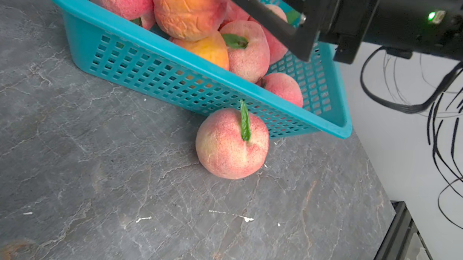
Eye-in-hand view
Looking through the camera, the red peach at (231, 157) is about 25.2 cm away.
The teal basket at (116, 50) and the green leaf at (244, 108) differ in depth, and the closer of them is the teal basket.
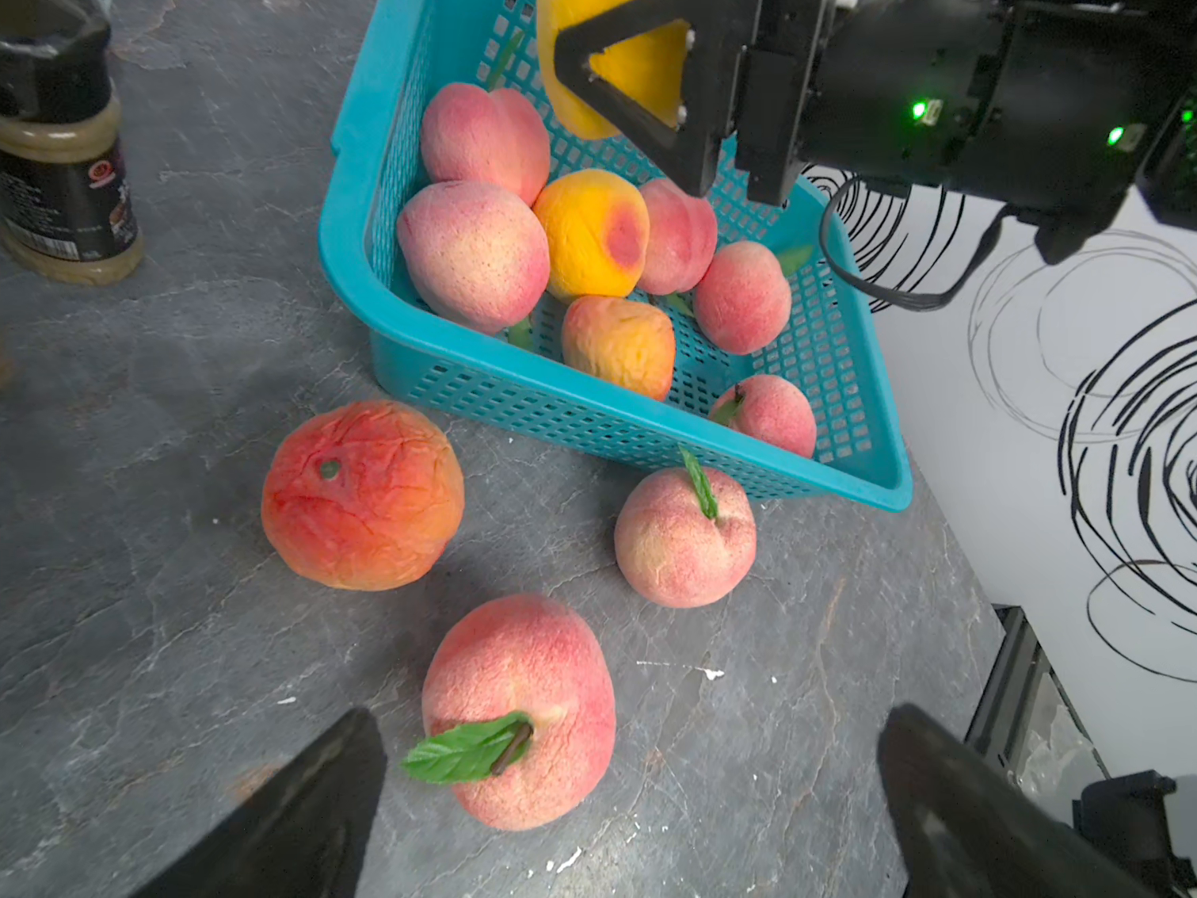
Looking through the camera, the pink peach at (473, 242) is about 25.2 cm away.
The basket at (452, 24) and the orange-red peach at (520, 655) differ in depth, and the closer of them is the orange-red peach.
